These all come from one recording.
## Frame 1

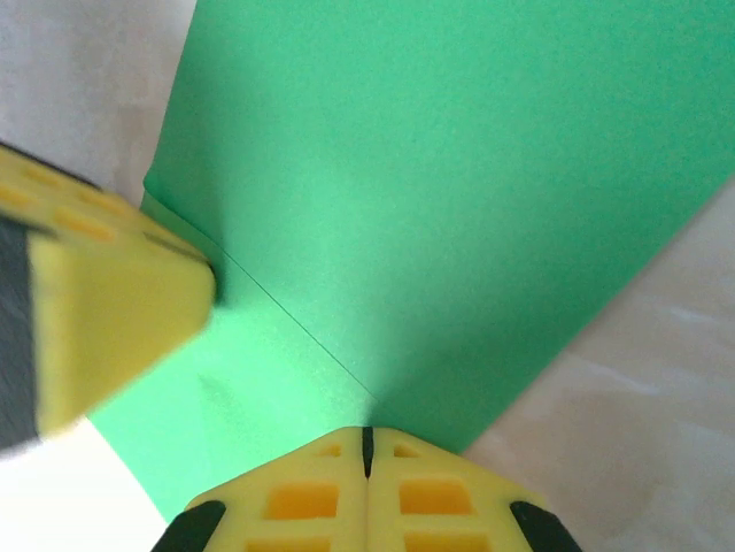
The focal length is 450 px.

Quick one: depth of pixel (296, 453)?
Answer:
7.9 centimetres
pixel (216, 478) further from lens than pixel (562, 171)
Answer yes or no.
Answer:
Yes
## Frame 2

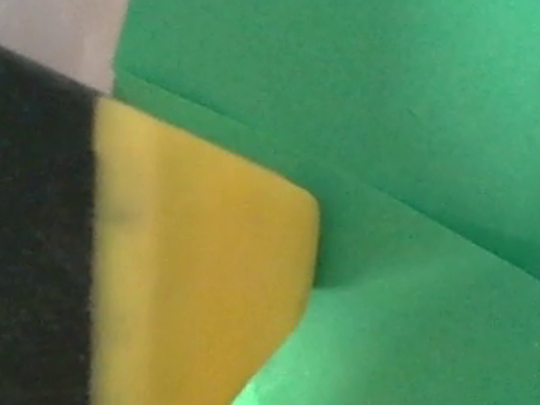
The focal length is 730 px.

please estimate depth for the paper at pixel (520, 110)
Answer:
7.6 centimetres
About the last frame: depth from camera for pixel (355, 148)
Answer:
8.6 centimetres
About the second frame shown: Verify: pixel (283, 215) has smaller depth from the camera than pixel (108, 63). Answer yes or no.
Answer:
Yes
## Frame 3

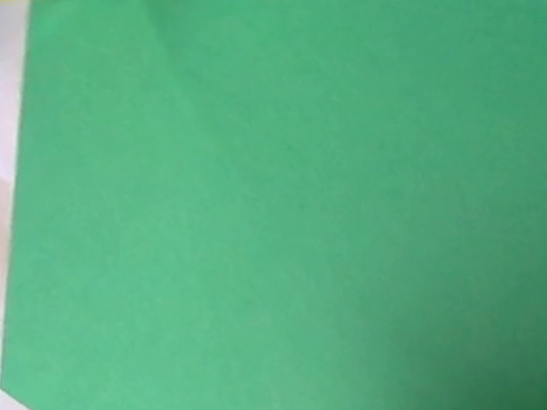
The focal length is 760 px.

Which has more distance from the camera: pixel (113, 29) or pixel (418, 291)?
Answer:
Pixel (113, 29)
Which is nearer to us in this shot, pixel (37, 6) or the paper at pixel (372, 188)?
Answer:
The paper at pixel (372, 188)
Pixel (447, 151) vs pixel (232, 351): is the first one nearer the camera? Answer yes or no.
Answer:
Yes
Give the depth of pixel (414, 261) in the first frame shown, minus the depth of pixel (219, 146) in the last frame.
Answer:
-2.3 centimetres
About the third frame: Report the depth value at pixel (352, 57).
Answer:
8.9 centimetres
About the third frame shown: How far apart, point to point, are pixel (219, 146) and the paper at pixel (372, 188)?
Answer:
2.4 centimetres
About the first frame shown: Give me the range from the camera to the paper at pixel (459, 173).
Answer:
7.2 centimetres
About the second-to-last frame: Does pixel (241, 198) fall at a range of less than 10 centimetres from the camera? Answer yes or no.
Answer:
Yes
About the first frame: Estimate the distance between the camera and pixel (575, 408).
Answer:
7.2 centimetres
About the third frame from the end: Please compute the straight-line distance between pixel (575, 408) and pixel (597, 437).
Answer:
0.5 centimetres
